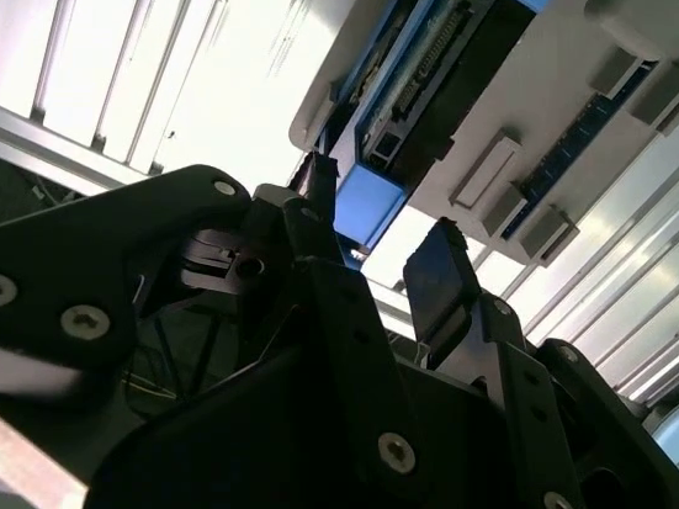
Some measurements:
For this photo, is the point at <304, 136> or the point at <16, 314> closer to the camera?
The point at <16, 314>.
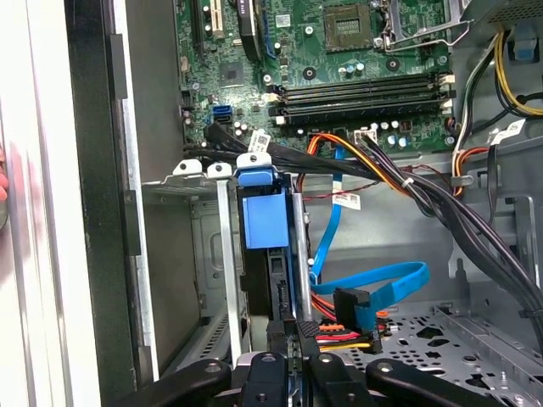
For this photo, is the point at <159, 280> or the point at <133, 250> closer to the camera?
The point at <133, 250>.
